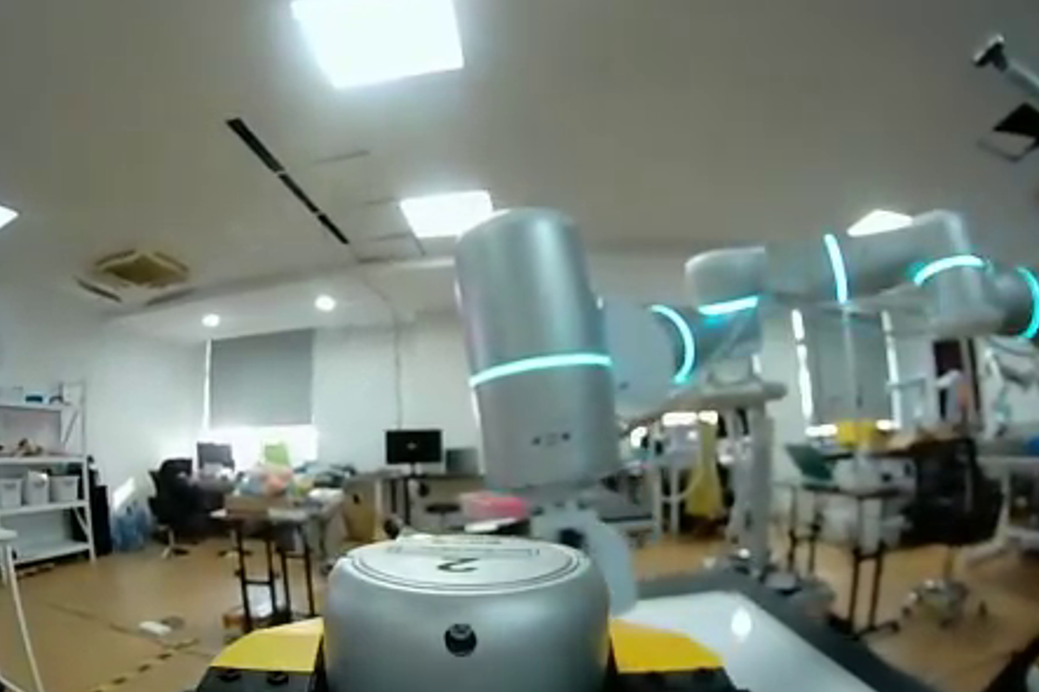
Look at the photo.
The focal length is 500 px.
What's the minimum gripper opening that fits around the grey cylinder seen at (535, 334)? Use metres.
0.094 metres
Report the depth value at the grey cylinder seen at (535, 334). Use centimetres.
31.4 centimetres
